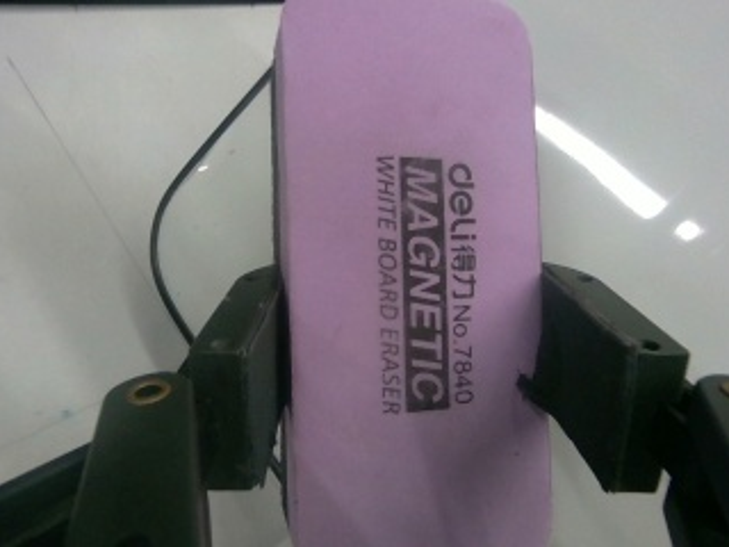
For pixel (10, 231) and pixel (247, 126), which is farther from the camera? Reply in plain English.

Of pixel (10, 231) and pixel (247, 126), the more distant from the viewpoint is pixel (10, 231).

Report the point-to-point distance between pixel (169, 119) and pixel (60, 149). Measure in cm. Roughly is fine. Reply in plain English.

The segment joining pixel (169, 119) and pixel (60, 149) has a length of 6 cm.

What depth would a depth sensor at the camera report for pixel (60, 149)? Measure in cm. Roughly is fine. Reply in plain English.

Pixel (60, 149) sits 22 cm from the camera.

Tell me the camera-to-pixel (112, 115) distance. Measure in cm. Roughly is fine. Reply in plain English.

In this image, the depth of pixel (112, 115) is roughly 25 cm.

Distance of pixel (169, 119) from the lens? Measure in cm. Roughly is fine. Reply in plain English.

The depth of pixel (169, 119) is 26 cm.

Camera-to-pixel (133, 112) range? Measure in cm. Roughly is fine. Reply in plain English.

Pixel (133, 112) lies at roughly 25 cm from the camera.

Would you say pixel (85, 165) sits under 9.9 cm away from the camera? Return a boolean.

false

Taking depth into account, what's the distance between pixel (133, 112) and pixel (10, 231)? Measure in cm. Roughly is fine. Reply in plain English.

Measured point to point, pixel (133, 112) and pixel (10, 231) are 9 cm apart.

